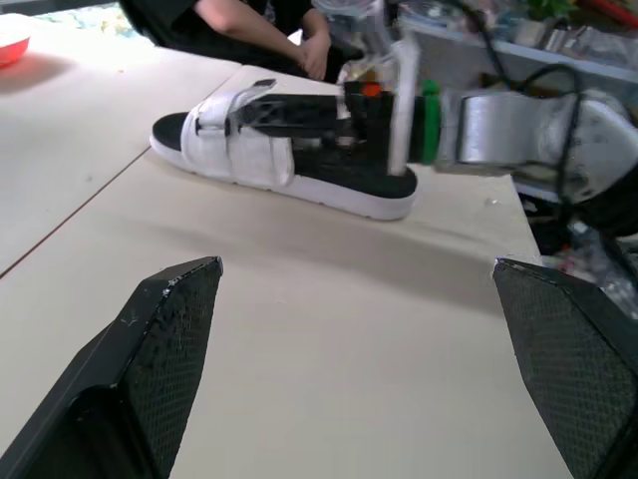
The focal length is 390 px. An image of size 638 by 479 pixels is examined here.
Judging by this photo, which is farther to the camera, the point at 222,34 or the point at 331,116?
the point at 222,34

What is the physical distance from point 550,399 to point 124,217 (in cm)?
30.7

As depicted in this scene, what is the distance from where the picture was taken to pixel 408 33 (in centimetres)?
26.0

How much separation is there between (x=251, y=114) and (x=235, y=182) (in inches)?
3.44

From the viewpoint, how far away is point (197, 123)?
0.339 m

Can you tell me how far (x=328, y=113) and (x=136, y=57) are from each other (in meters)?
0.452

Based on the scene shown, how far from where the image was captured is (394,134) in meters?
0.263

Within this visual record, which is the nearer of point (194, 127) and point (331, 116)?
point (331, 116)

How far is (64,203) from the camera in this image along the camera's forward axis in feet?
0.997

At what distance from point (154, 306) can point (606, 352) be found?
7.6cm

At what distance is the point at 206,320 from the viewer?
0.092 metres

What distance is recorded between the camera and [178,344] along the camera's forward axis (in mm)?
74

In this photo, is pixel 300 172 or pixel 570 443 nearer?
pixel 570 443

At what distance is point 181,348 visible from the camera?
2.95 inches

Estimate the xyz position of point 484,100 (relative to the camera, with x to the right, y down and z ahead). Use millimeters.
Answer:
(108, -92, 258)

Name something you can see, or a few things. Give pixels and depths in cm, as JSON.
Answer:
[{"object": "person", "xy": [259, 29], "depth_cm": 88.5}, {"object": "white sandal", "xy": [249, 150], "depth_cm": 33.7}]

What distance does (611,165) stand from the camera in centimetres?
25.3

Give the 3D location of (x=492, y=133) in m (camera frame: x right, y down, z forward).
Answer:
(0.114, -0.070, 0.258)
